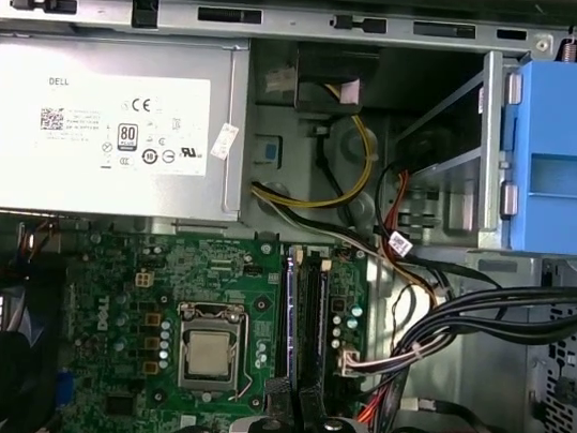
- What depth would a depth sensor at the camera report for the processor socket near (211, 354)?
A. 221 mm
B. 314 mm
C. 156 mm
D. 110 mm
- B
- How far away from the viewer does the grey power supply near (88, 118) sit?
A. 184 mm
B. 113 mm
- A
- Please identify which of pixel (127, 284) and the blue drive-bay latch near (564, 150) is nearest the camera.
A. the blue drive-bay latch near (564, 150)
B. pixel (127, 284)
- A
- Which object lies further away from the lens, pixel (117, 266) or pixel (12, 125)?
A. pixel (117, 266)
B. pixel (12, 125)
- A
